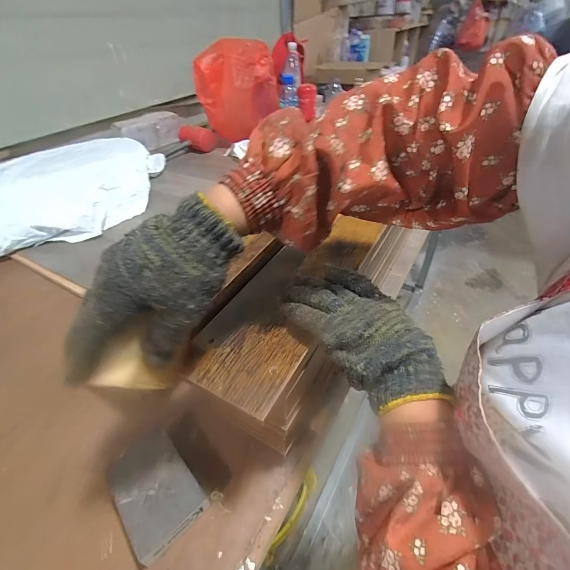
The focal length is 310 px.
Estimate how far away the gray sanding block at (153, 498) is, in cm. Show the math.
Edge pixels: (123, 454), (177, 537)
Real size: about 10.4 cm
Apparent size = sqrt((177 - 123)^2 + (537 - 454)^2) = 99 px
Depth = focal length * real size / apparent size = 310 * 10.4 / 99 = 32.6 cm
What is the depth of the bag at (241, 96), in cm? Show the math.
Edge pixels: (235, 38), (235, 142)
Real size: about 38.2 cm
Apparent size = 142 - 38 = 104 px
Depth = focal length * real size / apparent size = 310 * 38.2 / 104 = 113.9 cm
